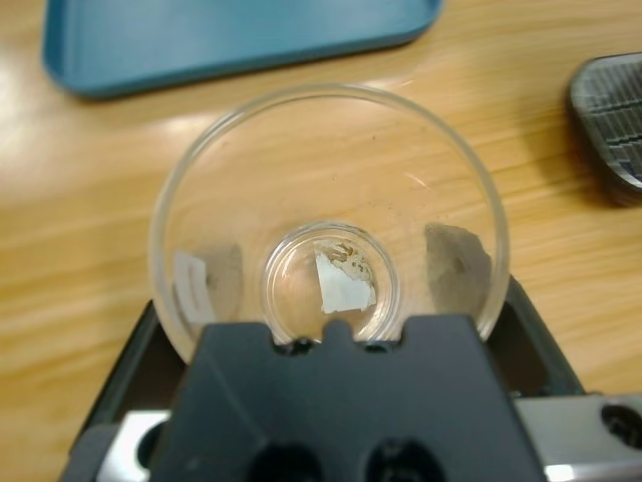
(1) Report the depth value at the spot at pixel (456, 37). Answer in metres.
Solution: 0.188
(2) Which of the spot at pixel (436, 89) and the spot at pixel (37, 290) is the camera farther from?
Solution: spot at pixel (436, 89)
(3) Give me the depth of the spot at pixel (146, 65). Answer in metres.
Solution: 0.172
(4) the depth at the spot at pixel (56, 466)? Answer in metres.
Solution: 0.122
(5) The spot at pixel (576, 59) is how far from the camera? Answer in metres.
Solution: 0.187
